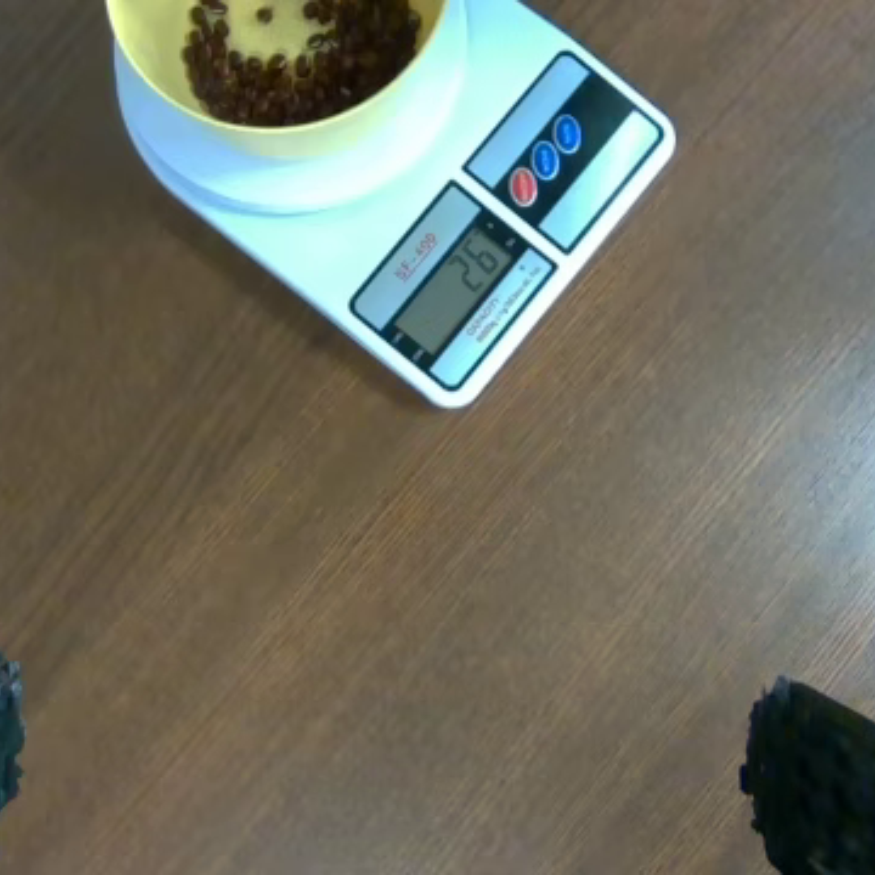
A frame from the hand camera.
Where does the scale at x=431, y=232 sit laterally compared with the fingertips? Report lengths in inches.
Right: 0.5 inches

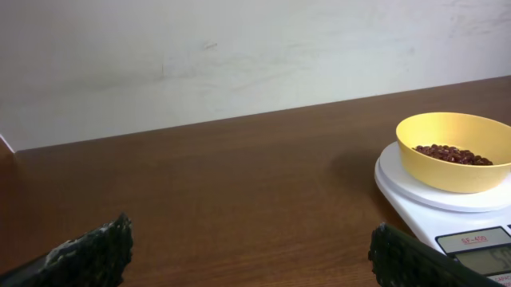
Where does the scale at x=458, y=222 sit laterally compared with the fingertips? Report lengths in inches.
Right: 8.2 inches

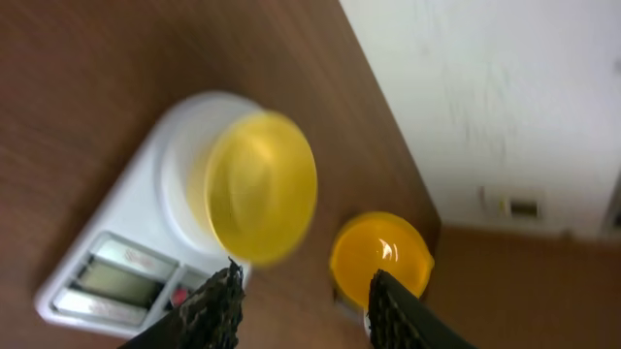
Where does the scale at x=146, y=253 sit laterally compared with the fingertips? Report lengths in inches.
Left: 4.9 inches

